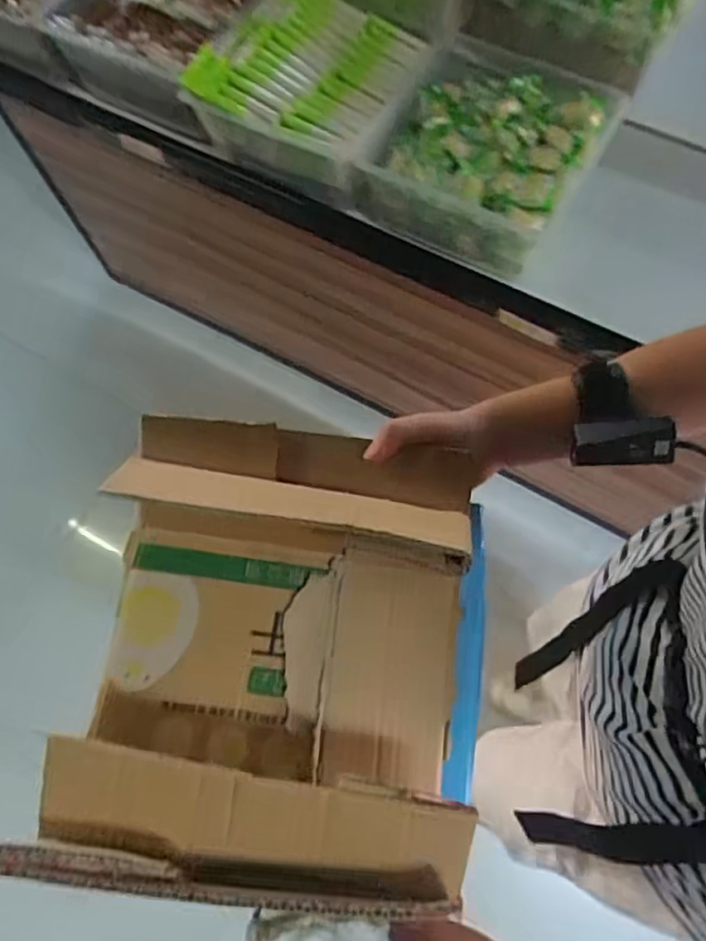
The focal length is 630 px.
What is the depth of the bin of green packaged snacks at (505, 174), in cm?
93.0
